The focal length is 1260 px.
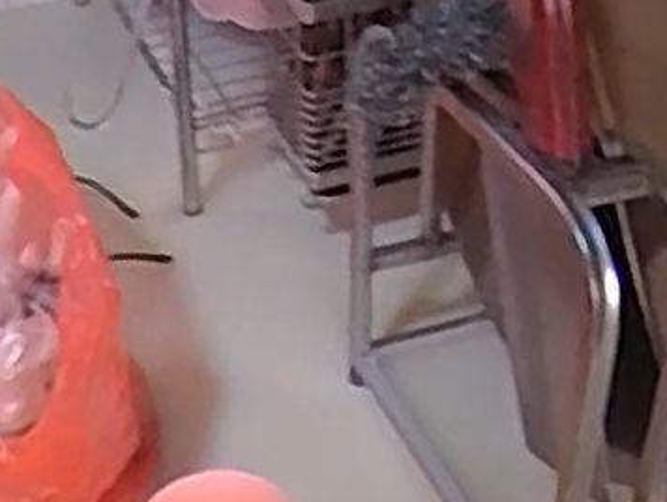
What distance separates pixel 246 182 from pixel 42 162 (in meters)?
0.220

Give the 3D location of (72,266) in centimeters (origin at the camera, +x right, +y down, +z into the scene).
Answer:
(-12.6, 0.8, 60.3)

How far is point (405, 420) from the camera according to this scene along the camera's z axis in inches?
27.71

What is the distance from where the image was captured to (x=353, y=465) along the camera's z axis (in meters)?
0.697

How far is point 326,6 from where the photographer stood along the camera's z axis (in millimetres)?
730

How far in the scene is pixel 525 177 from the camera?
0.472 meters

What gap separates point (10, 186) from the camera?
2.257ft

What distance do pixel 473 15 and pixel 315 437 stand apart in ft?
0.929

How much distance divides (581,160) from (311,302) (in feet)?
1.203

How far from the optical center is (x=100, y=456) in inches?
22.63

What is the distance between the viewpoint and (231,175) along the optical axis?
0.872 m

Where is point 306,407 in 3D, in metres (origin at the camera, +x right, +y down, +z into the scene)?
(-0.016, 0.093, 0.747)

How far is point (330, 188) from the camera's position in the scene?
0.795 m

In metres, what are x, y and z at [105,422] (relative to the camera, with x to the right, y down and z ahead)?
(-0.104, 0.079, 0.571)

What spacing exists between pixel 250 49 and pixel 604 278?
0.527 m

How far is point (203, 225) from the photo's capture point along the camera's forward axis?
0.869 m

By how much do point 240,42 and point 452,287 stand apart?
284 mm
